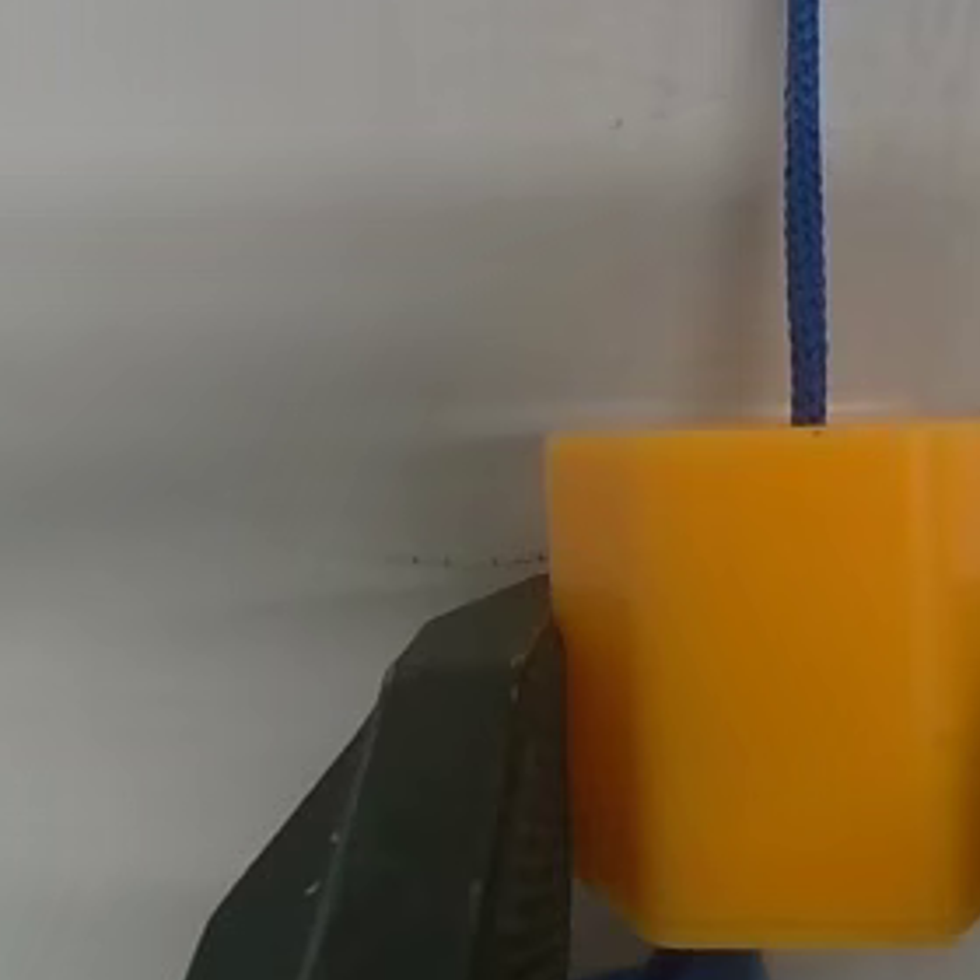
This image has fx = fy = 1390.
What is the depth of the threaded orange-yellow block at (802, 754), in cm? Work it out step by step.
True size ≈ 3.1 cm
Opposite edges: (791, 427), (809, 941)
Size in pixels = √((809 - 791)² + (941 - 427)²) = 514 px
Distance = focal length × true size / size in pixels = 1390 × 3.1 / 514 = 8.4 cm
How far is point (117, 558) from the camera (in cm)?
11.4
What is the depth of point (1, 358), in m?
0.112
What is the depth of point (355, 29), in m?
0.106
